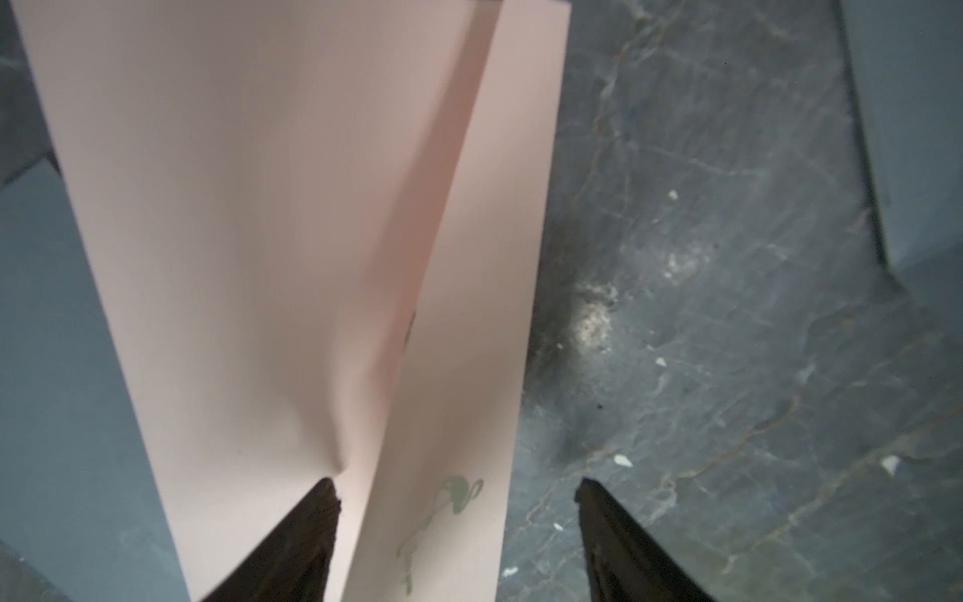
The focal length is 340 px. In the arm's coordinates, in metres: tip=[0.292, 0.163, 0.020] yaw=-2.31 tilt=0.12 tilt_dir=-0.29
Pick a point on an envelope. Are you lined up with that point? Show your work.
Envelope: at (306, 155)
Going straight down, the gripper lands at: (468, 464)
Error right in the picture ≈ -0.037 m
Error up in the picture ≈ 0.082 m
Picture right, in the arm's axes = (cos(yaw), sin(yaw)) = (cos(-2.31), sin(-2.31)) = (-0.674, -0.739)
Picture up, in the arm's axes = (-sin(yaw), cos(yaw)) = (0.739, -0.674)
Move = error right × picture right + error up × picture up = -0.037 × (-0.674, -0.739) + 0.082 × (0.739, -0.674) = (0.086, -0.028) m
Target = tip + move = (0.292, 0.163) + (0.086, -0.028) = (0.378, 0.135) m
Distance to move = √(0.086² + (-0.028)²) = 0.090 m
Lined up (within 0.02 m)? 0.090 ≥ 0.02, so no
